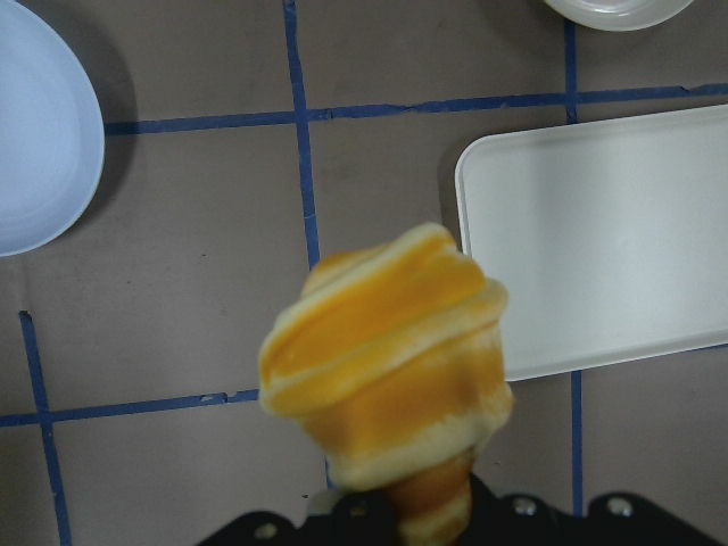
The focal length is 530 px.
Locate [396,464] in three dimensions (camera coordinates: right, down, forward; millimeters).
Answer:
(5, 40, 108)

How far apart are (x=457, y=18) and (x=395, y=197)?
160mm

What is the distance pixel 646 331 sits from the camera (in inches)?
19.87

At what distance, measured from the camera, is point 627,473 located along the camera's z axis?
20.75 inches

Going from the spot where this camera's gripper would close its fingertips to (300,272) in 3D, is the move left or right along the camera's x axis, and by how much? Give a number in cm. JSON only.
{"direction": "left", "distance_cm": 7.3}

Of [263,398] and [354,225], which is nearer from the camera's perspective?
[263,398]

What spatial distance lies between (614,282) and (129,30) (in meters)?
0.478

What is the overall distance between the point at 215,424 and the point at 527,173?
36.1cm

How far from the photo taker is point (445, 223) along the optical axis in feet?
1.547

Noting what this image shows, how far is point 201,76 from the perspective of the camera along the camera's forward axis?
434mm

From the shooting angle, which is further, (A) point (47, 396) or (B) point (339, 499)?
(A) point (47, 396)

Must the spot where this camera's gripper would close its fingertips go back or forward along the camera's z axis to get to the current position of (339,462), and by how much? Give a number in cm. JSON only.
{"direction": "back", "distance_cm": 4.7}

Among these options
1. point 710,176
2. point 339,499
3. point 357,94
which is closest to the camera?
point 339,499

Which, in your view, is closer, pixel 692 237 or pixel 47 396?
pixel 47 396

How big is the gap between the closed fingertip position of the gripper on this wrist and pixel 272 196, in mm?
333

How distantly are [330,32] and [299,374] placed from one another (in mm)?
394

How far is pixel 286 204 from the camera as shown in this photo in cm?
45.6

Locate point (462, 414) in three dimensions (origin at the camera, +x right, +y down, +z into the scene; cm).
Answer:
(1.9, 3.0, 11.0)

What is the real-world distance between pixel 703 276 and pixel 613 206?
117 mm

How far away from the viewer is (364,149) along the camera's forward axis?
17.94 inches

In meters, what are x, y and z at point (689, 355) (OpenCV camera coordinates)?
(0.313, 0.084, 0.514)

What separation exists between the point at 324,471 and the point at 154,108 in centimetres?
35.4

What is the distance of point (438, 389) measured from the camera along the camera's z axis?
10.9 cm

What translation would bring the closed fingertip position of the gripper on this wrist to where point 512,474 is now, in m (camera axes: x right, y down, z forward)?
(0.128, 0.141, 0.355)

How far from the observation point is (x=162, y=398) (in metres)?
0.469

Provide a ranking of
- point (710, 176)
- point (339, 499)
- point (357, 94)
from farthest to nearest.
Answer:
point (710, 176) → point (357, 94) → point (339, 499)

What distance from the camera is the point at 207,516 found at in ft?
1.606
